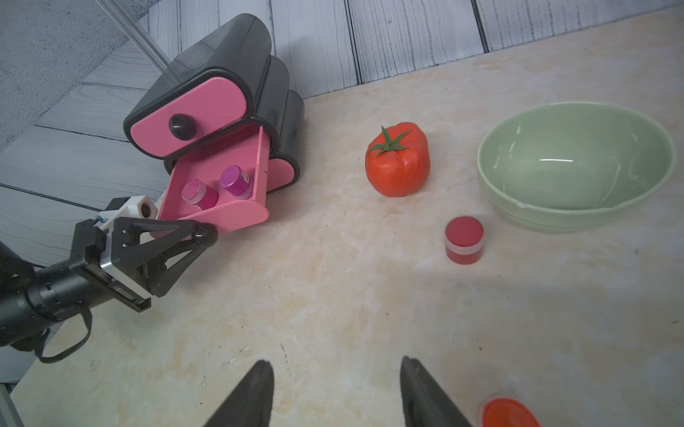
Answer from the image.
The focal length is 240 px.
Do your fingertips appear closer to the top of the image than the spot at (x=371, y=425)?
Yes.

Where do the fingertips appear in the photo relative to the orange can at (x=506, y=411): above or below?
The fingertips appear above the orange can at (x=506, y=411) in the photo.

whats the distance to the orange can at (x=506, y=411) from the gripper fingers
The fingertips are 12.8 centimeters from the orange can at (x=506, y=411).

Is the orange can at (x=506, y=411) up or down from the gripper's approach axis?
In the end effector's frame, the vertical direction toward the orange can at (x=506, y=411) is down.

